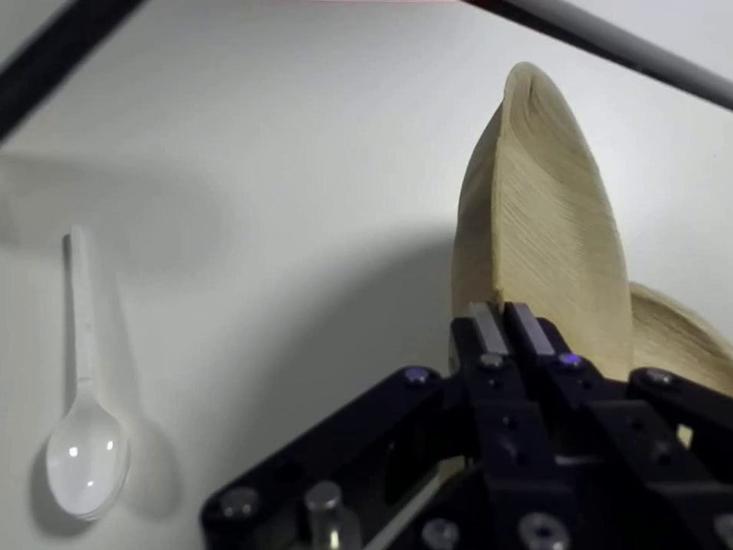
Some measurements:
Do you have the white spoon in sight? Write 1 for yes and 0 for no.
1
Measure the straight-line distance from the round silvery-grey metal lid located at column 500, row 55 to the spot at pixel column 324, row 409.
not in this picture
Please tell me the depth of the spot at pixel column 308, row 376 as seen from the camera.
about 33.1 cm
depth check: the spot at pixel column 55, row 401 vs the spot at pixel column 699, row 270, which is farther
the spot at pixel column 699, row 270
